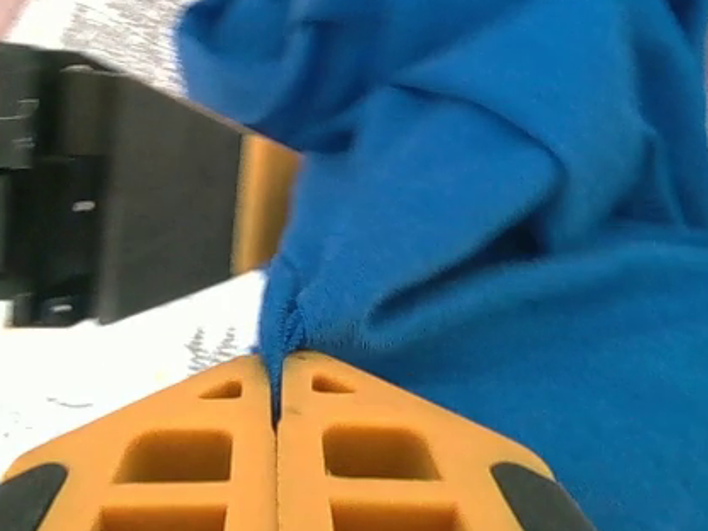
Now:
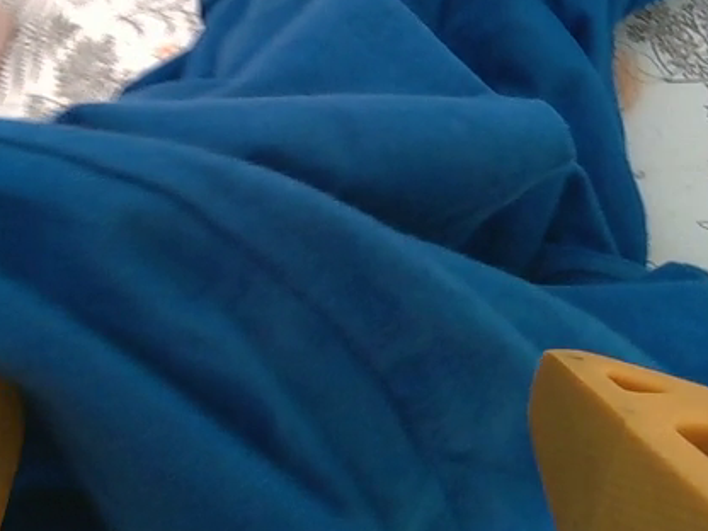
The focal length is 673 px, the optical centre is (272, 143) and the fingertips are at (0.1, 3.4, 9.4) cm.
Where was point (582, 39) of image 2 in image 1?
[683, 13]
